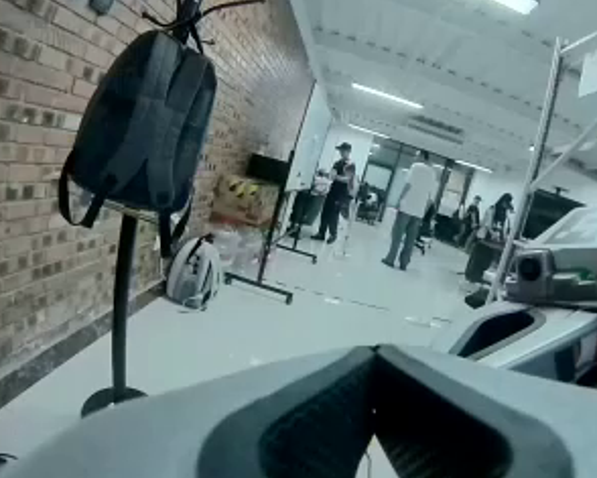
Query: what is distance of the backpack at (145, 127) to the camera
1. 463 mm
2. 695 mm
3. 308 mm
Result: 2. 695 mm
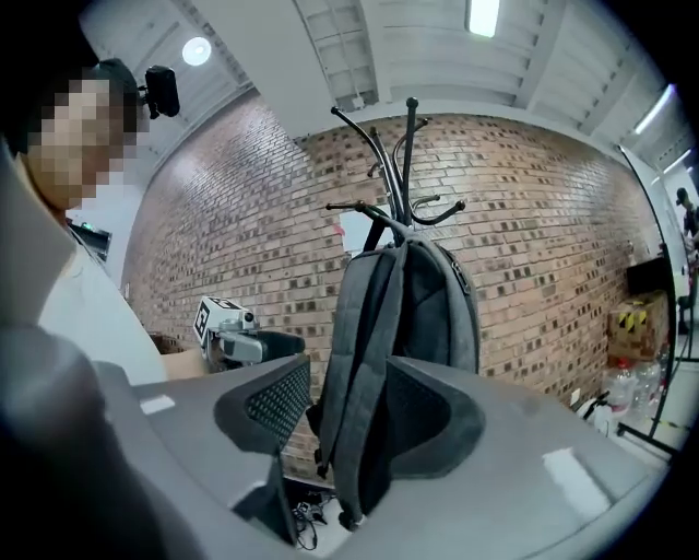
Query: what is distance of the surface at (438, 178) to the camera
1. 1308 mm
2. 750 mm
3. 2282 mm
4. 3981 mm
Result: 2. 750 mm
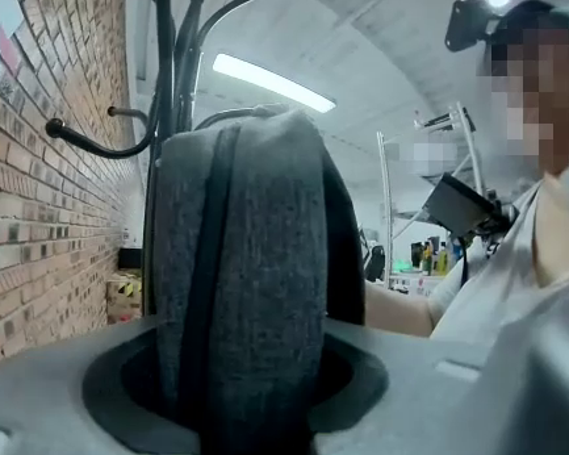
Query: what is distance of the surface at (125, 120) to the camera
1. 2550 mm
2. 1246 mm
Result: 2. 1246 mm
